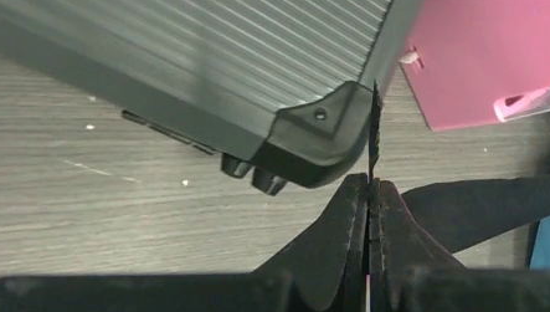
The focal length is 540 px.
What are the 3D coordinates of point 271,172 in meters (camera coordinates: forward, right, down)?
(0.230, -0.001, 0.006)

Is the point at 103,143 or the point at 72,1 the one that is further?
the point at 103,143

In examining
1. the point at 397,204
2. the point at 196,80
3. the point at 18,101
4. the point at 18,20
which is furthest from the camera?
the point at 18,101

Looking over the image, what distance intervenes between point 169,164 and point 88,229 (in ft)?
0.163

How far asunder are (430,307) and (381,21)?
0.702ft

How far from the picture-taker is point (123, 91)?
0.654 feet

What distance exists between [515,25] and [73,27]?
0.685 feet

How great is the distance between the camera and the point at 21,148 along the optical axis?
278 millimetres

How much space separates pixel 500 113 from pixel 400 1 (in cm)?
12.4

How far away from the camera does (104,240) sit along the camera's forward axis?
297 millimetres

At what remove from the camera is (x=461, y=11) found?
289 mm

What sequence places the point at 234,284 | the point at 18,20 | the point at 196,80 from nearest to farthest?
the point at 234,284
the point at 18,20
the point at 196,80

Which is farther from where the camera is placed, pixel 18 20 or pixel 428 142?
pixel 428 142

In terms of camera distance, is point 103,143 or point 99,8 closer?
point 99,8

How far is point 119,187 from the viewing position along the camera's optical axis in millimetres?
297

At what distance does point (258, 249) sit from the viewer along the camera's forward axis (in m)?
0.330

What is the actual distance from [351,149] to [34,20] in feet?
0.415

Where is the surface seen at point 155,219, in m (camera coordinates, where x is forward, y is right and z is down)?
(0.306, -0.061, 0.033)

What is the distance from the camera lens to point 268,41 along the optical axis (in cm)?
21.3

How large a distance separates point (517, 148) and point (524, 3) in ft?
0.602

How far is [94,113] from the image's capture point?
28.8cm

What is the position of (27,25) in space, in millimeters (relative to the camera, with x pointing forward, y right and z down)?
(183, -77, -42)

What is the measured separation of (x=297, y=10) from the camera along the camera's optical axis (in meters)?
0.216
